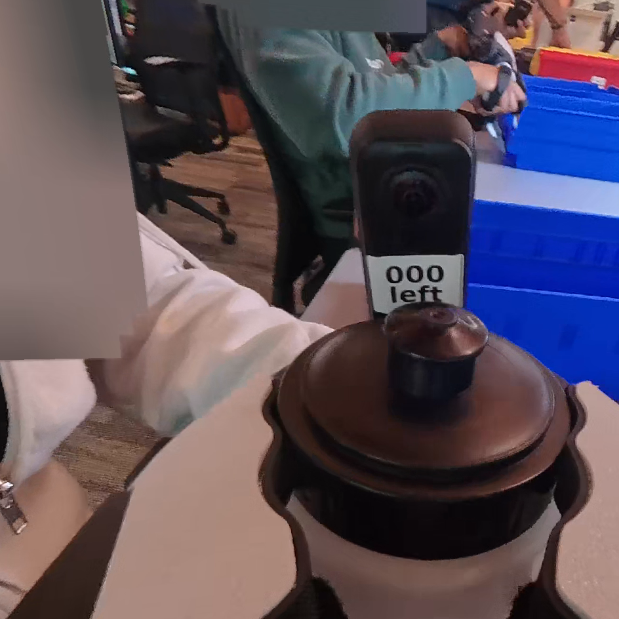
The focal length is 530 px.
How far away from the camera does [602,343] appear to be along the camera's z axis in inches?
15.34

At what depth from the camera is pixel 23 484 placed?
326 mm

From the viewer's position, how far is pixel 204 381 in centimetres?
38.1

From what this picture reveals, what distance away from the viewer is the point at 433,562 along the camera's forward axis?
9.8cm

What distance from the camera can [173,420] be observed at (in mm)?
400

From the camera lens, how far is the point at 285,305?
126.5 cm

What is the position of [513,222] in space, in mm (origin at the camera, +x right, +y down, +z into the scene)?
(221, -89, 563)

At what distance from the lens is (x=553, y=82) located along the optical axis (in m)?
1.286

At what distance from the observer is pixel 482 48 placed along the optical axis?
1.057 metres

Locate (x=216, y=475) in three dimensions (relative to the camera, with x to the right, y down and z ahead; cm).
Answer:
(-1.6, 3.0, 9.5)

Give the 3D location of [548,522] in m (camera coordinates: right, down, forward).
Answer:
(0.054, 0.048, 0.105)

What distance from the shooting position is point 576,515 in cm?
7.3
